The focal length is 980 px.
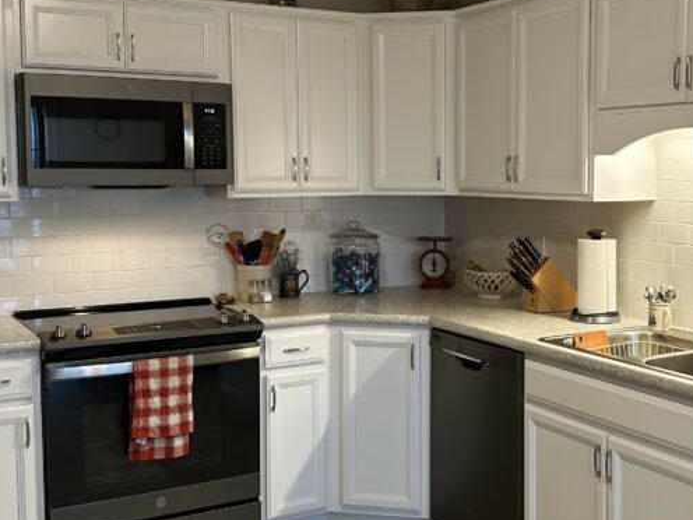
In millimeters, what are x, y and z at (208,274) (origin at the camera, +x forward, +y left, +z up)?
(4456, 600, -65)

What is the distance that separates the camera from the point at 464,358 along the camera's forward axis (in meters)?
3.69

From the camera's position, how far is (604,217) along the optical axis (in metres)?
3.85

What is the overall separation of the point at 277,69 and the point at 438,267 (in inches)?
49.9

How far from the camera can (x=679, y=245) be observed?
3461 millimetres

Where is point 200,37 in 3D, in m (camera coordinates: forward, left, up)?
(4.04, 0.58, 0.90)

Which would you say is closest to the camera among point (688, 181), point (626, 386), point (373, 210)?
point (626, 386)

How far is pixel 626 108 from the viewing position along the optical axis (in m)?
3.22

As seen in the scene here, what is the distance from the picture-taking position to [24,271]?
414 centimetres

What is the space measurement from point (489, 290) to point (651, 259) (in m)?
0.87

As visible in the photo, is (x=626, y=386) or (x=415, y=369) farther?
(x=415, y=369)

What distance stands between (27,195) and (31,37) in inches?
26.5

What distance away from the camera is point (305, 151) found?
169 inches

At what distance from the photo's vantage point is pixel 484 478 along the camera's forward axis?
11.9 feet

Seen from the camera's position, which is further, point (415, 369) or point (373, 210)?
point (373, 210)

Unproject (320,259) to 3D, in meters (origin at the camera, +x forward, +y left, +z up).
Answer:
(4.67, 0.12, 0.00)

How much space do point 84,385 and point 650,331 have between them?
202cm

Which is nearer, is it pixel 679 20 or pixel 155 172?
pixel 679 20

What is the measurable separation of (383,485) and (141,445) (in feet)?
3.28

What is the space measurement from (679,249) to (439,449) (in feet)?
4.06

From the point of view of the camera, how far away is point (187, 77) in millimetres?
4040

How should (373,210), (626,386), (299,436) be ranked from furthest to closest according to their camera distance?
(373,210) → (299,436) → (626,386)

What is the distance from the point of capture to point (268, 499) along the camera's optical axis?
397 cm
